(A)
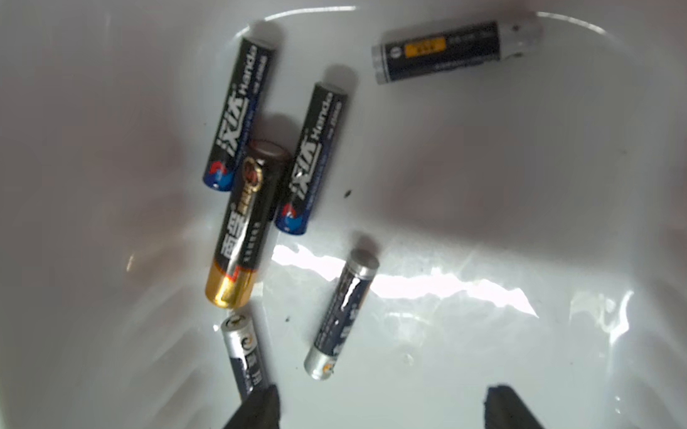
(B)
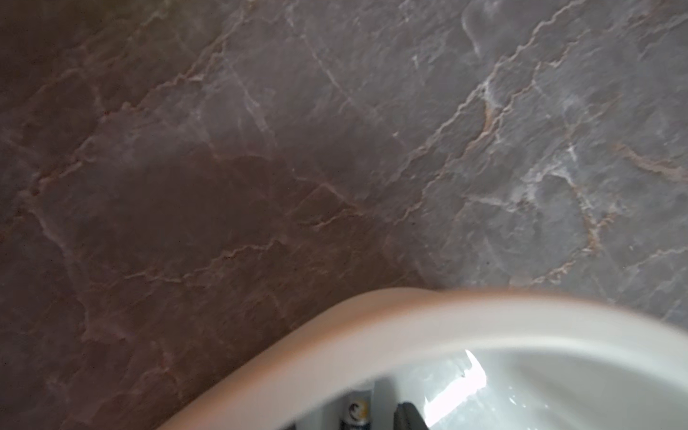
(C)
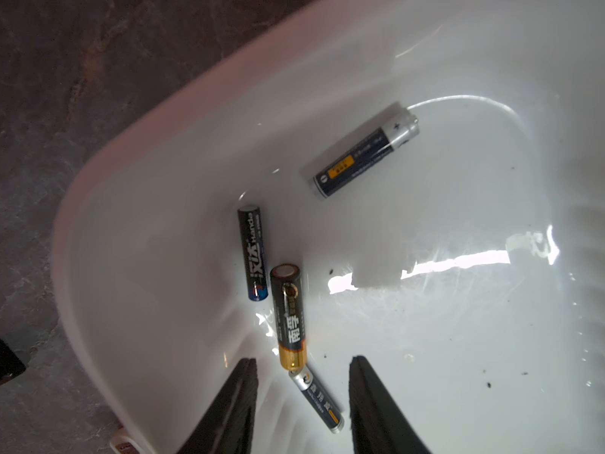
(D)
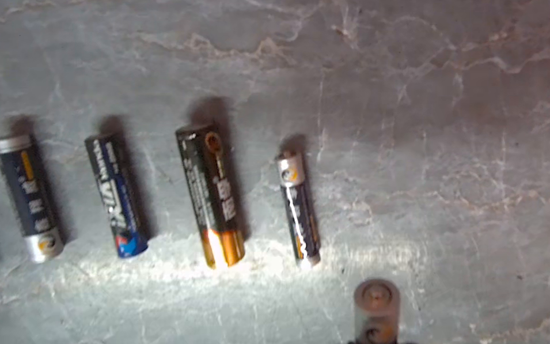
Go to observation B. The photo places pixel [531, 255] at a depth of 0.100 m.
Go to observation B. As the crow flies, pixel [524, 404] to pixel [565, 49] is 0.101 m.
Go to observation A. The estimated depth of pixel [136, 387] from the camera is 0.129 m.
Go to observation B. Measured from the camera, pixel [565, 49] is 0.101 m away.
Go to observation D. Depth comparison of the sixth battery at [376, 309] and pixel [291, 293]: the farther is pixel [291, 293].
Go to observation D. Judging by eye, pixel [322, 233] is 0.159 m from the camera.
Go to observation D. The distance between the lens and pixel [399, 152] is 0.145 m.
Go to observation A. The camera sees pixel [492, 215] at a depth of 0.123 m.
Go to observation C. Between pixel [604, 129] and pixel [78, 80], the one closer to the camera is pixel [604, 129].
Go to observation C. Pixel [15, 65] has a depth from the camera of 0.119 m.
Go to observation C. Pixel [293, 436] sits 0.143 m from the camera.
